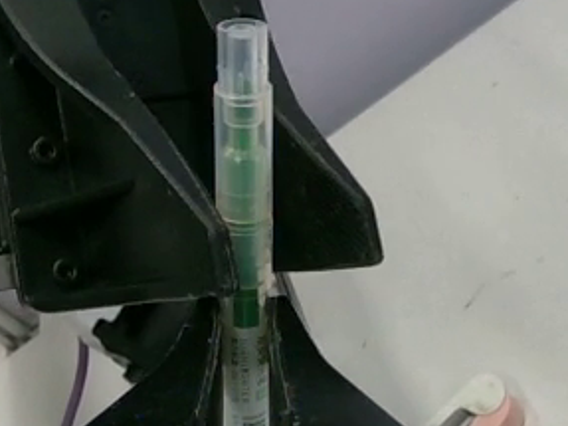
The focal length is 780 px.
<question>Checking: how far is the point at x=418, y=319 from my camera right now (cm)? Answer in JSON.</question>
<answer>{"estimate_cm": 55.5}</answer>
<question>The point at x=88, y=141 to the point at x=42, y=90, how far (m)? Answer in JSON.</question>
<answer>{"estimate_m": 0.020}</answer>
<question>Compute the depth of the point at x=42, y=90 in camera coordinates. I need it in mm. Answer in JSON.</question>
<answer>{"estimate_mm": 180}</answer>
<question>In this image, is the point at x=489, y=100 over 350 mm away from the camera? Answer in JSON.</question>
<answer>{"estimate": true}</answer>
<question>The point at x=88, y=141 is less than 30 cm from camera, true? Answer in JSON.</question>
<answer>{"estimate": true}</answer>
